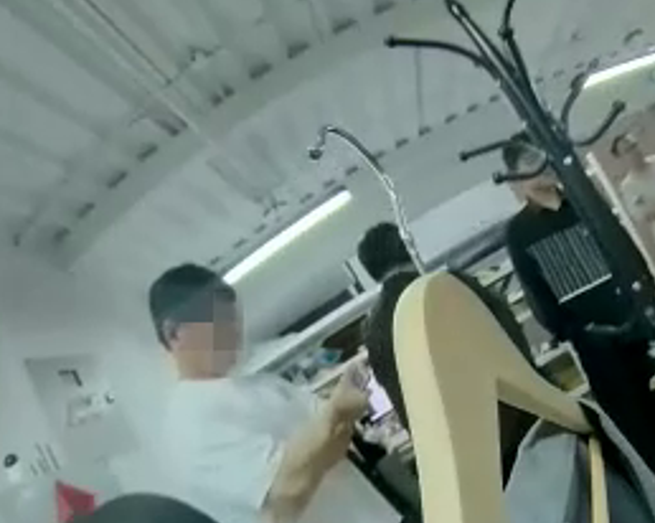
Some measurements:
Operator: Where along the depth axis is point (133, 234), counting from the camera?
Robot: It's roughly 105.9 inches from the lens.
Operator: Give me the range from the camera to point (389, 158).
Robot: Approximately 136.7 inches.
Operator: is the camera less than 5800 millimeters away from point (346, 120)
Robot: yes
